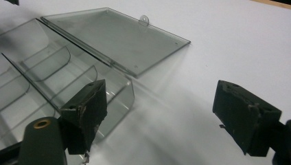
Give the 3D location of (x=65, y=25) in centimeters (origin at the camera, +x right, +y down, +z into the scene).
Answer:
(-14.6, -10.6, 27.2)

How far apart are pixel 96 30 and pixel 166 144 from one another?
214 millimetres

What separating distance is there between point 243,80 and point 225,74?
0.070ft

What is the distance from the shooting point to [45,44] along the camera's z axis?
242 mm

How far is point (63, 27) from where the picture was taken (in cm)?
26.6

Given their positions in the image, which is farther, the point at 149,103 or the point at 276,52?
the point at 276,52

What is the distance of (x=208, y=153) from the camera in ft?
0.449

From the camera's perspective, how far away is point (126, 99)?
0.172 metres

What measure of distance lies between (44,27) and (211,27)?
253mm

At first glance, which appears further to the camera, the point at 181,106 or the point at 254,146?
the point at 181,106

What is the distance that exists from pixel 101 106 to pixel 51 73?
0.511ft

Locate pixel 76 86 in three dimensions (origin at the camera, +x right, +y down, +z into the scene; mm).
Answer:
(-86, 5, 186)

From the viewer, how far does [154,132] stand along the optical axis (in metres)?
0.150

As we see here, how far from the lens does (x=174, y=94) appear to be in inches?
6.88

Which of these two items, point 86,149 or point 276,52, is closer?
point 86,149

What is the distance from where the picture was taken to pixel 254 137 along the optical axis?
0.218 ft

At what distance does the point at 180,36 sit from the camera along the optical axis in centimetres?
23.6

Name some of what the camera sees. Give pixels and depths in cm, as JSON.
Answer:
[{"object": "box", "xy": [69, 82], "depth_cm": 19.0}]
